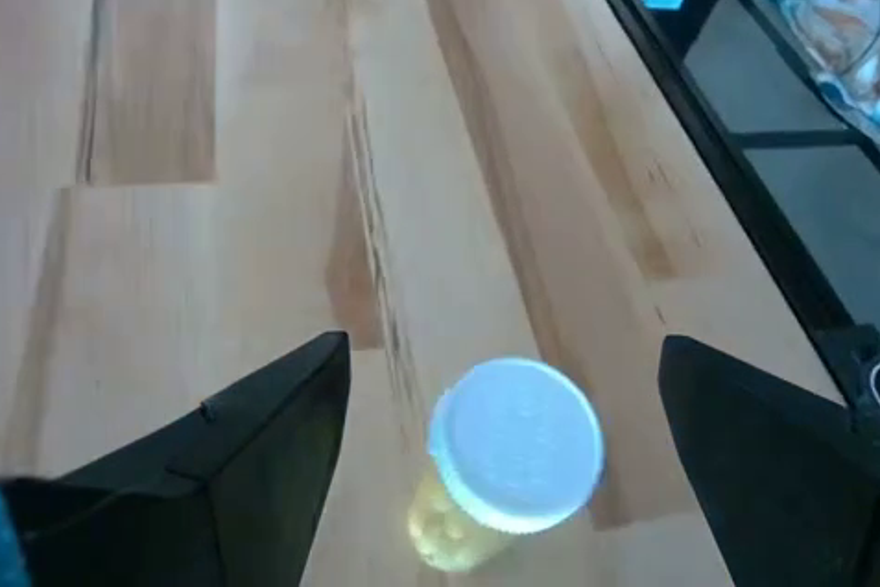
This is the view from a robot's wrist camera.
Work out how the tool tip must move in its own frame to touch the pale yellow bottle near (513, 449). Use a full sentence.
From the current fingertip position, the pale yellow bottle near (513, 449) is reached by moving 2mm to the left, 5mm down and 18mm back.
